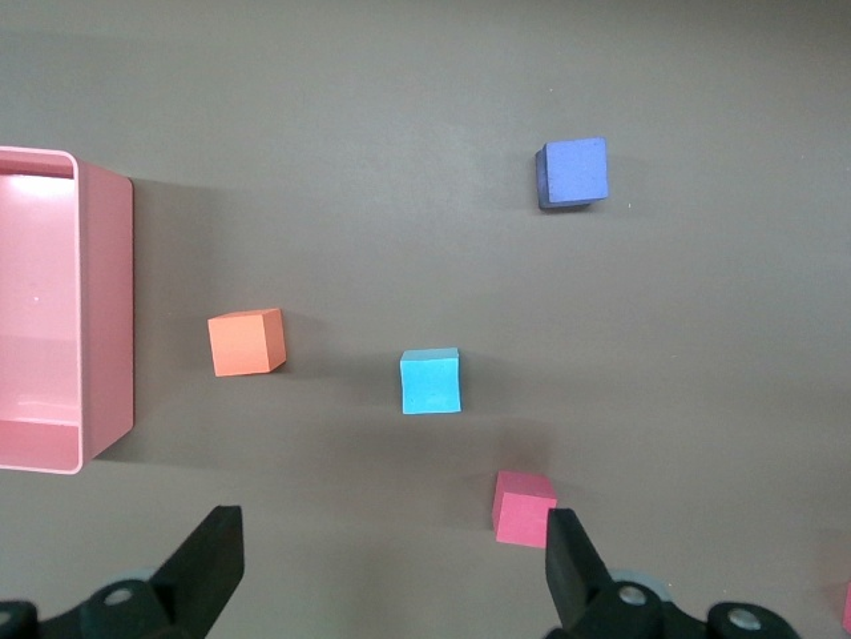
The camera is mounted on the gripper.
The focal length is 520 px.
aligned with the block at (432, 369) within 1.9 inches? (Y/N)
Y.
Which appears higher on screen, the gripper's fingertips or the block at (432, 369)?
The block at (432, 369).
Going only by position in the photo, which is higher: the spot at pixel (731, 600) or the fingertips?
The fingertips.
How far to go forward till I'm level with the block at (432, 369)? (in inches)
14.6 inches.
